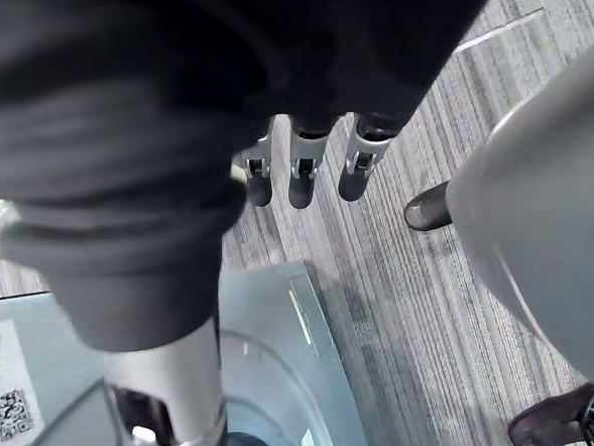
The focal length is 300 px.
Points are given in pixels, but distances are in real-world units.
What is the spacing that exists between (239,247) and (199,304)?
644 millimetres

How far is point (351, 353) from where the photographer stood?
60.7 cm

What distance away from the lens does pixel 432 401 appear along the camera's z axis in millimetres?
557

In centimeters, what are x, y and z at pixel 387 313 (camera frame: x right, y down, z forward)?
(17.4, 17.5, 58.6)

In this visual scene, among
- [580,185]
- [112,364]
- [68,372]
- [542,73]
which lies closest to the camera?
[112,364]

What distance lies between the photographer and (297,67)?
0.067 m

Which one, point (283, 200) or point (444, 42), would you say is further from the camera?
point (283, 200)

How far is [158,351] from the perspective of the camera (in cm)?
6.4

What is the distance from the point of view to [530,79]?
0.524 meters

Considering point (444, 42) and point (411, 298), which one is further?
point (411, 298)

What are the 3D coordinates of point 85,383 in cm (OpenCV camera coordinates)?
(-13.9, 10.6, 19.2)

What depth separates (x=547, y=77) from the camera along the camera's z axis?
0.517m

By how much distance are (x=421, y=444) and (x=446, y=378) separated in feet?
0.452

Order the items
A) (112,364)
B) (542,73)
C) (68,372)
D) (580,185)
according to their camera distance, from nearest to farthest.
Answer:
(112,364), (580,185), (68,372), (542,73)

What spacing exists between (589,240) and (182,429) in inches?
7.07

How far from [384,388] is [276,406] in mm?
311

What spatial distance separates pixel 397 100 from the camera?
3.61 inches

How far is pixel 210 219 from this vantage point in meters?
0.059

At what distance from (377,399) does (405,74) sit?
65.0 centimetres

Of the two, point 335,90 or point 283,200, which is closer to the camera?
point 335,90

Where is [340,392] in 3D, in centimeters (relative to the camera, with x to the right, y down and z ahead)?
(7.7, 30.3, 53.6)

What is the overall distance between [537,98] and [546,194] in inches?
2.11

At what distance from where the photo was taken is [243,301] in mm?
380
